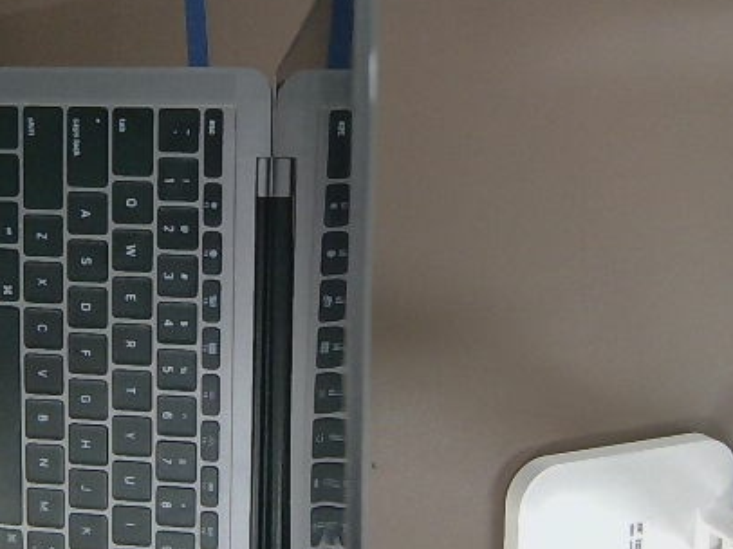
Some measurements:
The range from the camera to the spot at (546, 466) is 51.7 centimeters.
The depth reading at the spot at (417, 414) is 48.9 centimeters.
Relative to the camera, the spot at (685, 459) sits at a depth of 55.0 centimeters.
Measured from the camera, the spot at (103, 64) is 39.6 centimeters away.
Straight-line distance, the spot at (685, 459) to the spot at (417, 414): 18.4 centimeters.
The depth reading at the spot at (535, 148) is 48.9 centimeters.
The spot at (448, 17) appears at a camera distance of 45.8 centimeters.
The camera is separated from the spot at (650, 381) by 55.0 centimeters.
